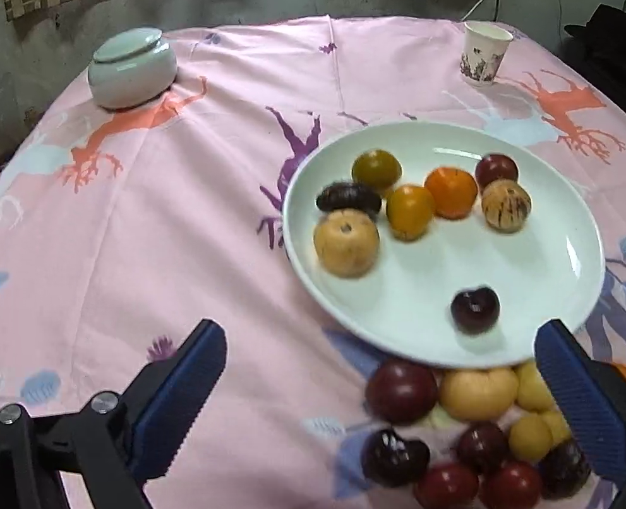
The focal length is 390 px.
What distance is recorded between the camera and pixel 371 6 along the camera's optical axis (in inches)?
40.27

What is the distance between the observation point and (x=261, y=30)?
0.61m

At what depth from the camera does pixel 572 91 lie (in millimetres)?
451

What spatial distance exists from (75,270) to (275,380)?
202mm

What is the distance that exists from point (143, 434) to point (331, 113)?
41.6 centimetres

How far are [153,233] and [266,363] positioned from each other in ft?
0.52

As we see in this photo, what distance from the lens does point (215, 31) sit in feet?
2.05

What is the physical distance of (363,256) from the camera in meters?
0.26

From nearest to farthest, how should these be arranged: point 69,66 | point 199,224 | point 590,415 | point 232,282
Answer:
point 590,415 → point 232,282 → point 199,224 → point 69,66

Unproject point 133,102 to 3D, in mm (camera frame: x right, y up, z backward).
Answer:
(-259, 200, -473)

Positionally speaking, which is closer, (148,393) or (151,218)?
(148,393)

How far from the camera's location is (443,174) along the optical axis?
0.975 feet

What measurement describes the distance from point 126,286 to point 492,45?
0.51 metres

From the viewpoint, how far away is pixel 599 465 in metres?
0.06

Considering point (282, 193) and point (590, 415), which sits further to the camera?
point (282, 193)

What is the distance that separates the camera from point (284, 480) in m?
0.20

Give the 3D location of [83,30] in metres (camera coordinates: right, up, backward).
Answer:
(-0.792, 0.679, -0.950)

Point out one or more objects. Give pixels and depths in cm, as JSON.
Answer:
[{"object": "white plate", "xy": [556, 266], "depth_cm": 26.8}, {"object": "dark plum", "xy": [474, 309], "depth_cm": 22.8}, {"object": "striped fruit", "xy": [505, 205], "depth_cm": 27.5}, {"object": "paper cup", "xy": [484, 52], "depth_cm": 43.9}, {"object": "dark passion fruit", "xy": [348, 198], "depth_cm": 28.3}, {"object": "lidded white-green jar", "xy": [131, 66], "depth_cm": 43.8}]
